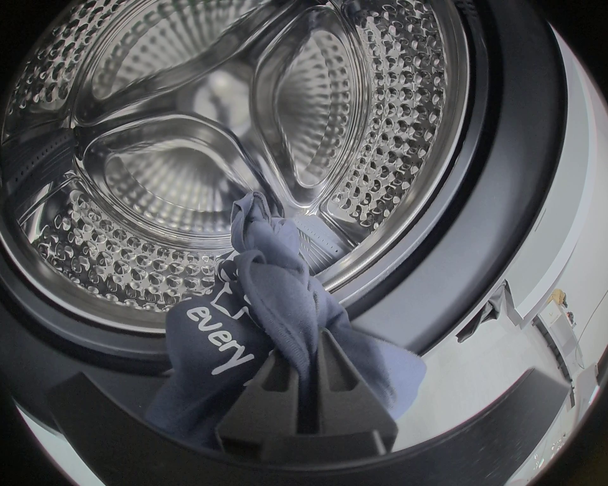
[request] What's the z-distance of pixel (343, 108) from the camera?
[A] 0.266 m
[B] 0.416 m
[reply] A
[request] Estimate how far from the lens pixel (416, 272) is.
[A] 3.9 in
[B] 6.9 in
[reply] A
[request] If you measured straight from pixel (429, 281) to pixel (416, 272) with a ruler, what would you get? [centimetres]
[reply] 1.1 cm.
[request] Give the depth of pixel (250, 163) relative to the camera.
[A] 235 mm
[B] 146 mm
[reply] A
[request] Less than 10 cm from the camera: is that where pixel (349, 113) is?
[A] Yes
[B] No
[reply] B
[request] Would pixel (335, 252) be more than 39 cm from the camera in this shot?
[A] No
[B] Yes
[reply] A
